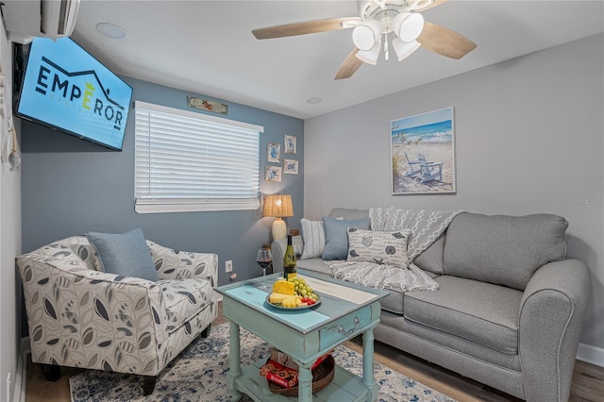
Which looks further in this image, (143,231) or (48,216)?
(143,231)

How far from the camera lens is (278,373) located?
1.46 metres

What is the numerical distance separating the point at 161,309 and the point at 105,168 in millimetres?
1550

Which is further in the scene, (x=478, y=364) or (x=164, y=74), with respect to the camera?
(x=164, y=74)

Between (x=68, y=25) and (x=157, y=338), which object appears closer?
(x=68, y=25)

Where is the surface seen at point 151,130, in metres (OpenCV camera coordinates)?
(-1.48, -0.69, 2.72)

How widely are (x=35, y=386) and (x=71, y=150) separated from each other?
1.66 metres

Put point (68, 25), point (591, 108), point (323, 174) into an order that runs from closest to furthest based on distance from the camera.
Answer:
point (68, 25) < point (591, 108) < point (323, 174)

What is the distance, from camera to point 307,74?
2545 millimetres

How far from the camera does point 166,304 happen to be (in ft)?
5.66

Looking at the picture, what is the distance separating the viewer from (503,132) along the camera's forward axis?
7.72 ft

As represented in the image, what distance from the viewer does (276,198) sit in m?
3.43

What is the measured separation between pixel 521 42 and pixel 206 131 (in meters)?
2.90

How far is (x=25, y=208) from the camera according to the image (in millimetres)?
2078

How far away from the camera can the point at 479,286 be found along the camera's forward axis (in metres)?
1.97

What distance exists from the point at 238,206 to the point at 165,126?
1133 millimetres

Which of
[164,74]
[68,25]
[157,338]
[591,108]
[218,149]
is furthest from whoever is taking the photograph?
[218,149]

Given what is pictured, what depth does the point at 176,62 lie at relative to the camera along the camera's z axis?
2.35 m

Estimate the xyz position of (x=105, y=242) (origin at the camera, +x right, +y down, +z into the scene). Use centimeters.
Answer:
(-134, 29, 189)

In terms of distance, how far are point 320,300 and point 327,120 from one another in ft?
9.33

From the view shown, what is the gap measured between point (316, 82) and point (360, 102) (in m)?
0.85

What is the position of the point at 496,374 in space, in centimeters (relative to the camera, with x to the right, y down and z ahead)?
(107, 95, 151)

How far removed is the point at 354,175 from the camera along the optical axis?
3453 millimetres
